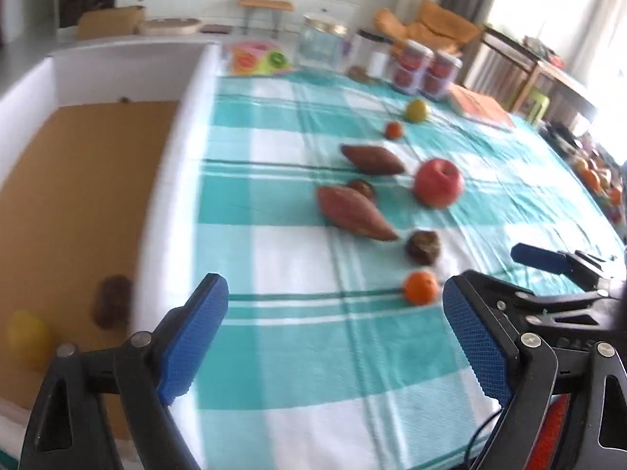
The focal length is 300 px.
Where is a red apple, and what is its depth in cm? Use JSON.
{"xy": [438, 186], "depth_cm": 34.9}
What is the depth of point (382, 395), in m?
0.200
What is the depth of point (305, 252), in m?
0.283
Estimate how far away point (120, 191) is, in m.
0.261
